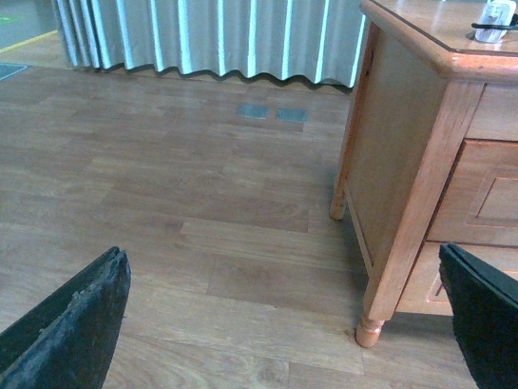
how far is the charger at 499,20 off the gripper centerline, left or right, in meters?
0.256 meters right.
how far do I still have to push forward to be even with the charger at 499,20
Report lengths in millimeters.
342 millimeters.
